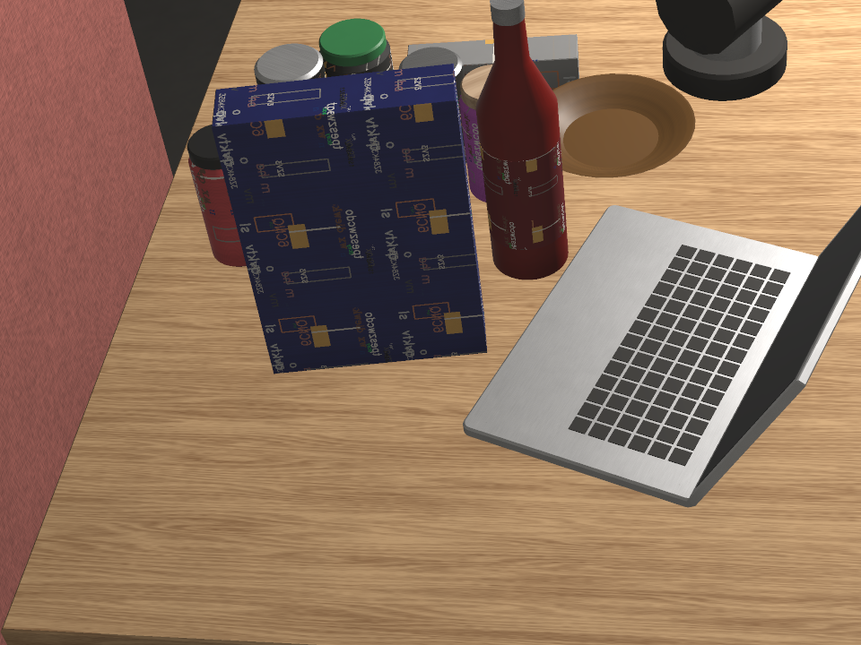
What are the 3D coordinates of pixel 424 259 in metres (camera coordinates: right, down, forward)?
(-0.005, -0.057, 1.505)

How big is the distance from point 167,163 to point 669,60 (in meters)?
0.894

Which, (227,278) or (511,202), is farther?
(227,278)

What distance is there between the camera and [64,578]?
145.1 centimetres

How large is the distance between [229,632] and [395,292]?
344 mm

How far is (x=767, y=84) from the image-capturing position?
5.973 feet

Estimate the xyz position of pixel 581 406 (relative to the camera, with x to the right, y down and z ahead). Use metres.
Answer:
(0.136, 0.075, 1.512)

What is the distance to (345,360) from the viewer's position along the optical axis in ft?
5.220

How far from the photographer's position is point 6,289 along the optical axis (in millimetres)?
1915

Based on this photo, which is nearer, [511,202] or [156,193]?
[511,202]

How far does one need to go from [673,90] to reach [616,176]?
0.153 meters

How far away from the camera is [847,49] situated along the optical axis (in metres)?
1.868

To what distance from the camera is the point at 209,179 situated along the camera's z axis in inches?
64.25

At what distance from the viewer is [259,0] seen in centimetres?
207.2

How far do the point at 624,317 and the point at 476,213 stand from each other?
0.752 ft

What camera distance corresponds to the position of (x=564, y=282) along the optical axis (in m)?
1.631

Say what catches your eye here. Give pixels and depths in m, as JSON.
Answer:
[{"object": "laptop", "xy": [666, 352], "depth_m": 1.547}, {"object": "box", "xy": [354, 217], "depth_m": 1.468}]

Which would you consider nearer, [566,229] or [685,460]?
[685,460]
